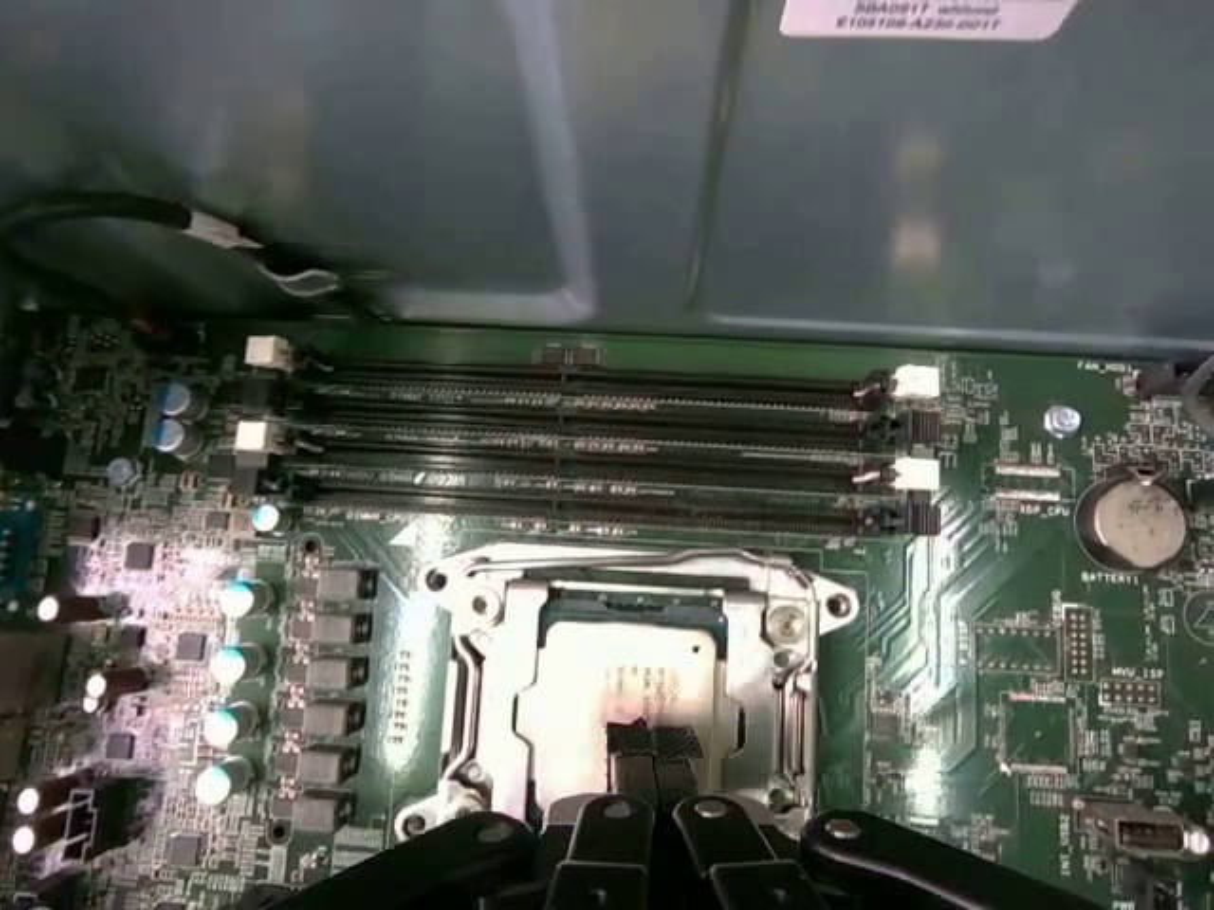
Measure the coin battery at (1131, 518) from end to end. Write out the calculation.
Real span ≈ 2.2 cm
Endpoints: (1131, 473), (1131, 569)
Apparent span = 569 - 473 = 96 px
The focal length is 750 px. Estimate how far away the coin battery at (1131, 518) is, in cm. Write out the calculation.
Depth = focal length × real span / apparent span = 750 × 2.2 / 96 = 17.2 cm
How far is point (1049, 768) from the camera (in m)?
0.17
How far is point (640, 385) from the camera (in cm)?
18.2
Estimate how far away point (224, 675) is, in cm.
17.0
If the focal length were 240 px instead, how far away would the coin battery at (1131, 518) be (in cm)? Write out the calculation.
Depth = focal length × real span / apparent span = 240 × 2.2 / 96 = 5.5 cm
